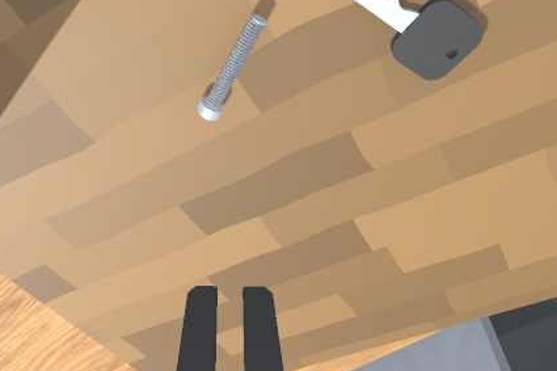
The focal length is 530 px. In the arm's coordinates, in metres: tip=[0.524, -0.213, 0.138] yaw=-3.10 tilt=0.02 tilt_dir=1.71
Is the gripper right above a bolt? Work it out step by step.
Bolt: at (231, 70)
Where the gripper would land: (230, 81)
Error right in the picture ≈ 0.000 m
Error up in the picture ≈ 0.006 m
Picture right, in the arm's axes = (cos(yaw), sin(yaw)) = (cos(-3.10), sin(-3.10)) = (-0.999, -0.042)
Picture up, in the arm's axes = (-sin(yaw), cos(yaw)) = (0.042, -0.999)
Move = error right × picture right + error up × picture up = 0.000 × (-0.999, -0.042) + 0.006 × (0.042, -0.999) = (0.000, -0.006) m
Target = tip + move = (0.524, -0.213) + (0.000, -0.006) = (0.524, -0.219) m
Distance to move = √(0.000² + (-0.006)²) = 0.006 m
Lined up (within 0.02 m)? 0.006 < 0.02, so yes
